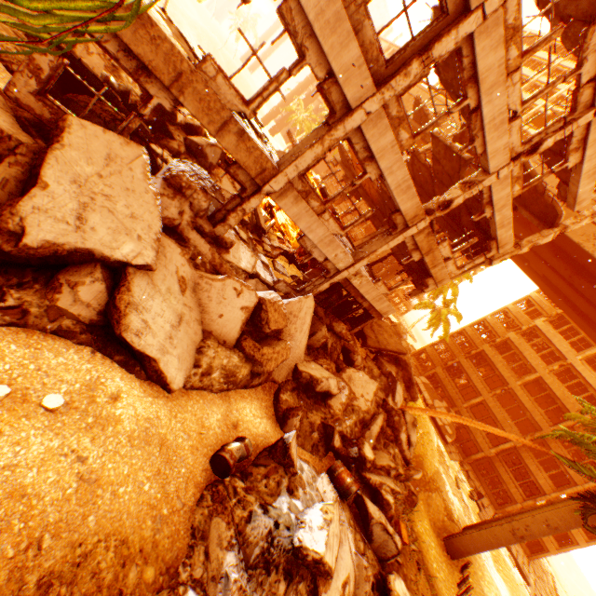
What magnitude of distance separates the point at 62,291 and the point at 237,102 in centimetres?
531

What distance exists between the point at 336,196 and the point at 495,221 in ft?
23.9

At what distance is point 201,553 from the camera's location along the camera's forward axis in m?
5.20

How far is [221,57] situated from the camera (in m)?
57.2

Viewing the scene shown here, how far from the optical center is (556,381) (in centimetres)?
3091

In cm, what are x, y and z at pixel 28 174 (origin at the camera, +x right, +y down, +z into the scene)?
(-470, -215, 520)

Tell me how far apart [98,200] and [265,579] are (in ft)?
24.4

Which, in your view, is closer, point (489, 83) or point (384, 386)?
point (489, 83)

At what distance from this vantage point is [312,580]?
5.56 metres

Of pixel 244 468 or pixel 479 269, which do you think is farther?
pixel 479 269

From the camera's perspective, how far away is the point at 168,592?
178 inches

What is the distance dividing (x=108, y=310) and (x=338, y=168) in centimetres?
6247

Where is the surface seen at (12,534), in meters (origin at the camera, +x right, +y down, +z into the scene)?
(-3.32, 2.74, 3.46)

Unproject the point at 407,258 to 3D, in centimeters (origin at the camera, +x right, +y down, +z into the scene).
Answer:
(466, -169, 1270)

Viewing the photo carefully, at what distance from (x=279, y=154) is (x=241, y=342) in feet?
64.1

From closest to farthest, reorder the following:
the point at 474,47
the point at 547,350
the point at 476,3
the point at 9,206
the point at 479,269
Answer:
the point at 9,206
the point at 476,3
the point at 474,47
the point at 547,350
the point at 479,269

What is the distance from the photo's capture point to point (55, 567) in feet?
11.9

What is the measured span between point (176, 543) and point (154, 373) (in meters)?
2.93

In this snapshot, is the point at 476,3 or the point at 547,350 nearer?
the point at 476,3

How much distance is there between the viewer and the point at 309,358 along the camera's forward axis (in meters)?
11.8

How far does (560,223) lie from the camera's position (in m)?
14.3

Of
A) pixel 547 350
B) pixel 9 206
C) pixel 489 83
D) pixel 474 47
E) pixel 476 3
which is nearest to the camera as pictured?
pixel 9 206

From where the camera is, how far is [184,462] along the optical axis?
593 cm
